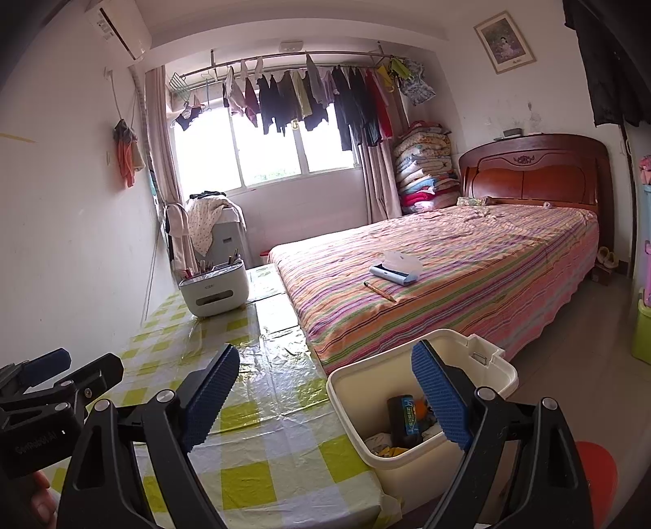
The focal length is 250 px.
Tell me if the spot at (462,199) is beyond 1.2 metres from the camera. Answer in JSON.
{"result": true}
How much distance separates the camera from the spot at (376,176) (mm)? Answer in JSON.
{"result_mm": 2880}
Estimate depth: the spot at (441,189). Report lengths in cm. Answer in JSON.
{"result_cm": 240.0}
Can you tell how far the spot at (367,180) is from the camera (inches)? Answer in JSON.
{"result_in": 115.9}
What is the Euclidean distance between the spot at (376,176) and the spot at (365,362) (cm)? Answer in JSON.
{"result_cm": 293.7}
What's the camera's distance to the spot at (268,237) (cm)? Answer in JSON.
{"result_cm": 290.3}
